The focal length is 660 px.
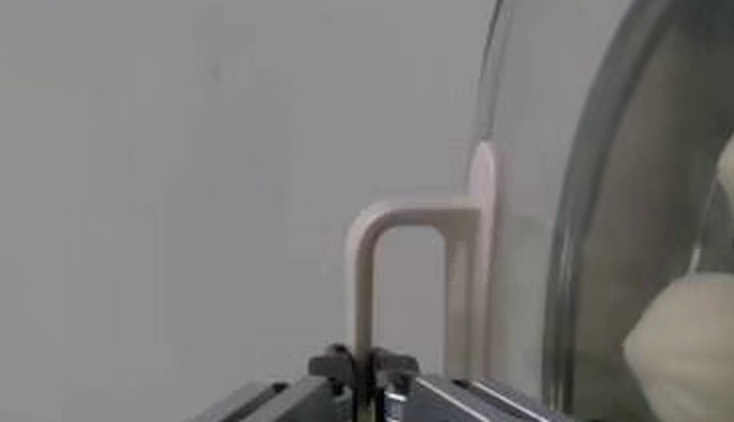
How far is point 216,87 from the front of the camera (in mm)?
526

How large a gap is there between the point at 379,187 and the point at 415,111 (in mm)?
67

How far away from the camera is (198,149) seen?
0.527 m

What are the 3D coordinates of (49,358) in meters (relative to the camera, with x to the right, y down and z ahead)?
(-0.267, 0.124, 0.537)

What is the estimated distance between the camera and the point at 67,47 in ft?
1.725

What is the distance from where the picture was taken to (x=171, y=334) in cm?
53.3

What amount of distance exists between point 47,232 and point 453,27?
37.1 cm

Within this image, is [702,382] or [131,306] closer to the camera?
[702,382]

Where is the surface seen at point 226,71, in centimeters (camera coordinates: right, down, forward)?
(-11.4, -11.2, 52.5)

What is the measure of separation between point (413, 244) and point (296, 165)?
0.112 metres

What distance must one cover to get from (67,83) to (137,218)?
125 mm

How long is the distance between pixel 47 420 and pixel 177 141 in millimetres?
260

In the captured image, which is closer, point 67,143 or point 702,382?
point 702,382

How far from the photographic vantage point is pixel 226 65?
1.723 ft

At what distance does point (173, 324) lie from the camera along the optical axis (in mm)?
533

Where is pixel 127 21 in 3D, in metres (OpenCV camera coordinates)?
(-0.196, -0.155, 0.526)

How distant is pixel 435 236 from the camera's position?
528mm

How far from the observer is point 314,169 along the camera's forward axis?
0.527 meters

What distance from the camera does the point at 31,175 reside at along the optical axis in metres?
0.529

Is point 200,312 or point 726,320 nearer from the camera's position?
point 726,320

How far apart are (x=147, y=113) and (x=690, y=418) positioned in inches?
17.02
